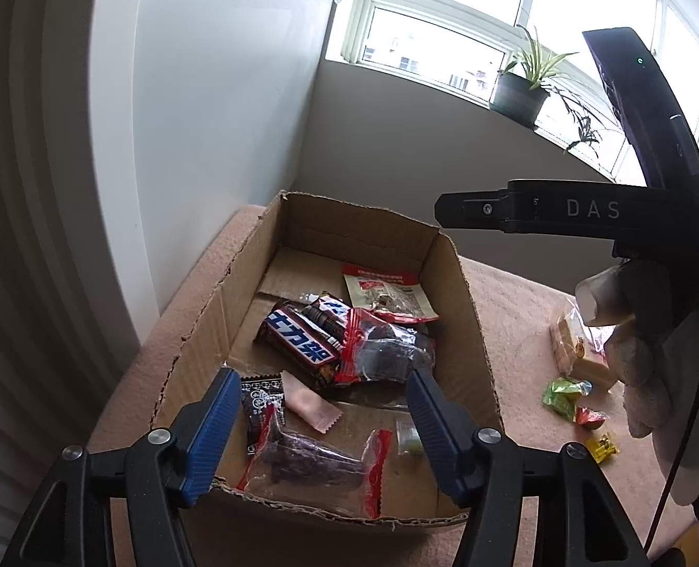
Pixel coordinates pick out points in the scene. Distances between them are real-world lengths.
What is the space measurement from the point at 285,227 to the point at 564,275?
985mm

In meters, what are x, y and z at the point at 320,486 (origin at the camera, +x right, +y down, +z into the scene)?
(-0.012, 0.099, 0.133)

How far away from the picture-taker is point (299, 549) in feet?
0.41

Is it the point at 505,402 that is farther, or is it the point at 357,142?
the point at 357,142

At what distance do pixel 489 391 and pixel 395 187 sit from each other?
0.69 m

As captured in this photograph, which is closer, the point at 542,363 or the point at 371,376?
the point at 371,376

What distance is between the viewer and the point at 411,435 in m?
0.18

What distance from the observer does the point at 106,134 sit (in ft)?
0.36

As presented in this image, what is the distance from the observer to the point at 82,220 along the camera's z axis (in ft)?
0.41

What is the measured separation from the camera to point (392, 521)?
99mm

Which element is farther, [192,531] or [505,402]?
[505,402]

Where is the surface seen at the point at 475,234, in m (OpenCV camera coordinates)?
(0.356, -0.138, 0.846)

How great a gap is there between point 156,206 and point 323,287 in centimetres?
16.0

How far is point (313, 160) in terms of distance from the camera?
29.98 inches

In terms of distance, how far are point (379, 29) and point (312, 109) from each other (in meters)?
0.89

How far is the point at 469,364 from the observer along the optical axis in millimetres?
199

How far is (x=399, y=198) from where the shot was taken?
806 mm

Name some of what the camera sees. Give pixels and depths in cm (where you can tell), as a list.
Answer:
- small black sachet (263,402)
- pale biscuit pack (566,340): 29.0 cm
- cardboard box (204,319): 16.0 cm
- pinkish cloth (511,302): 35.9 cm
- green wrapper (563,393): 25.6 cm
- tiny green sweet (409,437): 18.0 cm
